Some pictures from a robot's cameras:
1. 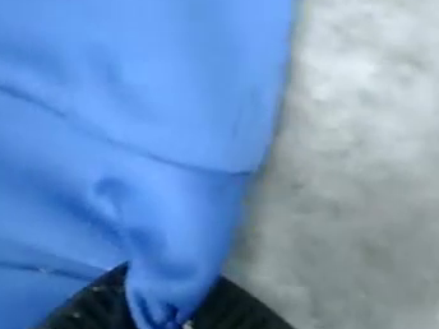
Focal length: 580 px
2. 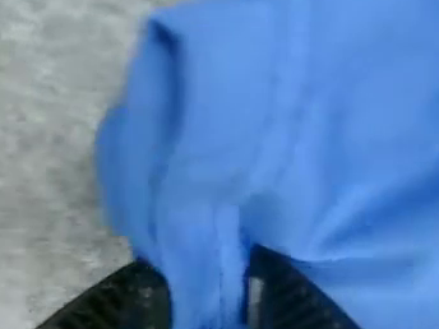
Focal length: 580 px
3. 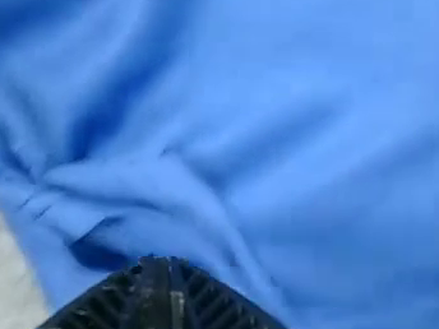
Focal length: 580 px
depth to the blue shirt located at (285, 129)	17.9 centimeters
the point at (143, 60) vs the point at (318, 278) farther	the point at (318, 278)
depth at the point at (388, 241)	19.2 centimeters
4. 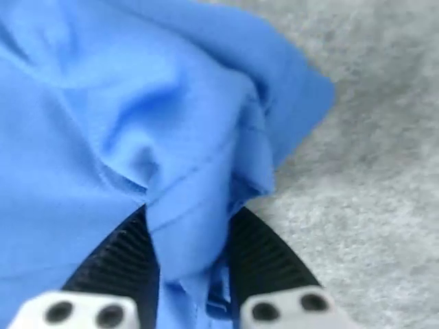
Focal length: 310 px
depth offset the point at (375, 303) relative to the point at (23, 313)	8.9 centimeters
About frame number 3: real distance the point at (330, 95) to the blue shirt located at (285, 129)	1.6 centimeters
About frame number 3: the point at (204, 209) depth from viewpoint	18.9 centimeters
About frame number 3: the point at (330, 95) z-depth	17.4 centimeters
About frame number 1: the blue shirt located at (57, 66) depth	10.8 centimeters
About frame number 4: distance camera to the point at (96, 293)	8.0 centimeters
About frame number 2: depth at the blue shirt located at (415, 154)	10.4 centimeters
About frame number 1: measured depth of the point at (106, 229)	11.9 centimeters
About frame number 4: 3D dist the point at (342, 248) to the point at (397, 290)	4.6 centimeters
